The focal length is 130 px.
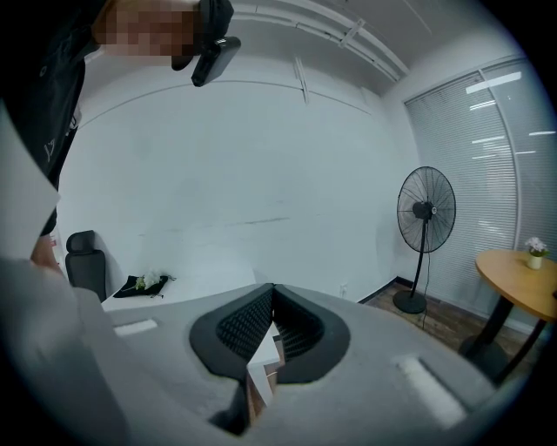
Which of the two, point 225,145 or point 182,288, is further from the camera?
point 225,145

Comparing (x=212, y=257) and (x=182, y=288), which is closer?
(x=182, y=288)

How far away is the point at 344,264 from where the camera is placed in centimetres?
102.7

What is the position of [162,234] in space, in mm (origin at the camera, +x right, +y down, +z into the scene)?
(-690, 86, 659)

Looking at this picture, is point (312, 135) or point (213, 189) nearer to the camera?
point (213, 189)

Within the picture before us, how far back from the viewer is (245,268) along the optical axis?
811mm

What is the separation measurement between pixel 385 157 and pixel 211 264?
191.4 cm

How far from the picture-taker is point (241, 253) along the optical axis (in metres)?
0.798

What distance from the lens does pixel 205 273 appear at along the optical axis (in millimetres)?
744

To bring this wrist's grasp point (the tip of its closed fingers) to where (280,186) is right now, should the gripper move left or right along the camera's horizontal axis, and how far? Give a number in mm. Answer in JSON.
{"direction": "right", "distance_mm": 42}

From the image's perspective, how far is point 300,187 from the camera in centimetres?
87.4

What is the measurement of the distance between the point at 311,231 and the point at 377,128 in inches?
56.87

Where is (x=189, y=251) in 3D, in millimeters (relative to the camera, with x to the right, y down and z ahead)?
(-523, 186, 711)

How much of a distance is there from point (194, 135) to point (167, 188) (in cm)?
37.1

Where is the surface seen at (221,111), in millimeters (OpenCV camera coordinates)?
(-359, -728, 697)

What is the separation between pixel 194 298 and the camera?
51.9cm

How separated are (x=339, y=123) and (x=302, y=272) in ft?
4.246

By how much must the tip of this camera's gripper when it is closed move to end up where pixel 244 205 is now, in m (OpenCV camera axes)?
(-0.182, -0.148, 0.678)

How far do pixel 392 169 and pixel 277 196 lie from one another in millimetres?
1437

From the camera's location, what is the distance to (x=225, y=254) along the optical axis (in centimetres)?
77.2

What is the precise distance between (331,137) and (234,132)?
0.747 metres

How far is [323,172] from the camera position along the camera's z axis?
0.915 m

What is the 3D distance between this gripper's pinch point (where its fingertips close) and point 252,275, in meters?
0.699

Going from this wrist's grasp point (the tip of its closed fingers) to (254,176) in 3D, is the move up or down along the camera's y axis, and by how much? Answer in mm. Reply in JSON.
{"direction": "up", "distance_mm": 328}

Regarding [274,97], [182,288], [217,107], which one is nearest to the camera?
[182,288]

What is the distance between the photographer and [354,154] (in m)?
0.995

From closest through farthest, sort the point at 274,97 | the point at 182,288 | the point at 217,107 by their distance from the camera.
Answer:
the point at 182,288
the point at 217,107
the point at 274,97
